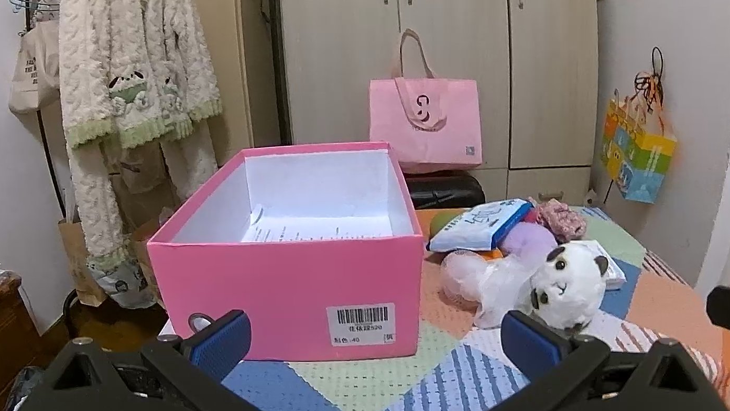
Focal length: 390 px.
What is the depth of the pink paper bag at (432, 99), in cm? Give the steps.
Actual size ≈ 31.5 cm
Edge pixels: (369, 102), (478, 98)
Size in the image = √((478 − 369)² + (102 − 98)²) = 109 px
Depth = focal length × actual size / size in the image = 390 × 31.5 / 109 = 112.7 cm
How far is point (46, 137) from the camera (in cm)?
108.8
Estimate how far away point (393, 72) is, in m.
1.129
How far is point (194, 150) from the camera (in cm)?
121.9
